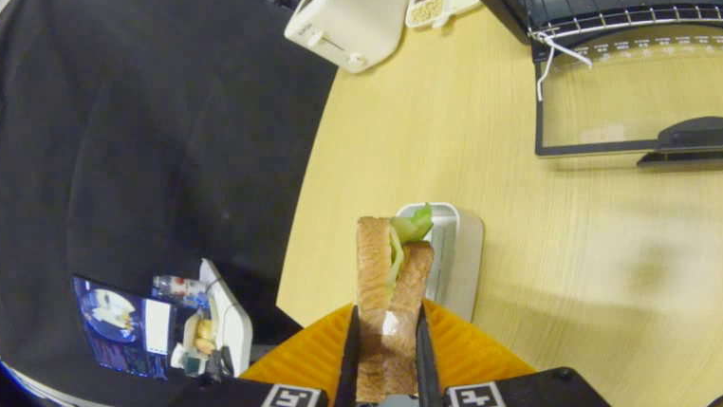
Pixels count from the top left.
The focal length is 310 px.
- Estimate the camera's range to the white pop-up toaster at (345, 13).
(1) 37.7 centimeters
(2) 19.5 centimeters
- (1) 37.7 centimeters
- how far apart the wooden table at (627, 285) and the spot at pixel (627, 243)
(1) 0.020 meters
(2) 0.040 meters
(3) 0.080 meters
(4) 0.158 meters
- (2) 0.040 meters
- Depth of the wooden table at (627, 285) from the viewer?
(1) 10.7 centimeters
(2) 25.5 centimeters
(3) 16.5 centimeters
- (3) 16.5 centimeters
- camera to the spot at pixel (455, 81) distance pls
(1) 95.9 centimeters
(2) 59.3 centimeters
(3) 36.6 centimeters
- (3) 36.6 centimeters
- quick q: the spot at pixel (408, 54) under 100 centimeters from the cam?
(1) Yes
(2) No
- (1) Yes
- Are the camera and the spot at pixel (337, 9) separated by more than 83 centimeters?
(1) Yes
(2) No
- (2) No
